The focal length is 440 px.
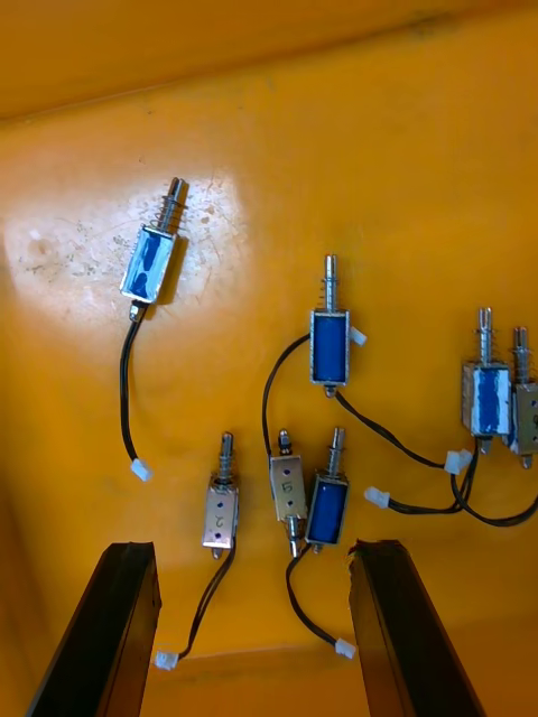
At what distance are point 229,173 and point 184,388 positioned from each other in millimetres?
95

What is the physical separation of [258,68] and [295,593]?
237mm

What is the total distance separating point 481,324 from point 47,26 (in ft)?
0.625

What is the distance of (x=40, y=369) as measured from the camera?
0.661 feet

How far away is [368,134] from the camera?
0.589 feet

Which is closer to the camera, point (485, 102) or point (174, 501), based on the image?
point (485, 102)

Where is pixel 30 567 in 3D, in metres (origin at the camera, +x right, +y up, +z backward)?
(-0.114, -0.110, -0.218)

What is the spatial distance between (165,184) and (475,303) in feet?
0.465

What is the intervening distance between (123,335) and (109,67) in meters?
0.106

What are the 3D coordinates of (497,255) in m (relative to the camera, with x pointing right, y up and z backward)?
(0.100, 0.039, -0.184)

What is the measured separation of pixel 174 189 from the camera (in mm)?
180

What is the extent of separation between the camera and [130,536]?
0.213 metres

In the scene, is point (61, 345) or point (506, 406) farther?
point (61, 345)

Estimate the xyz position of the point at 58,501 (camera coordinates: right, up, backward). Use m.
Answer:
(-0.097, -0.075, -0.212)

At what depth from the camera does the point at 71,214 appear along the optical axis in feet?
0.624

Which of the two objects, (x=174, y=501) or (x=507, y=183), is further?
(x=174, y=501)

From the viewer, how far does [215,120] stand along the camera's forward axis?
0.182 m

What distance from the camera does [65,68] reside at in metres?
0.162

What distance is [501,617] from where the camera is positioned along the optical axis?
20.9 centimetres

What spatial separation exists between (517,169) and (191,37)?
138mm

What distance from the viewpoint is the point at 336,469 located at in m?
0.196
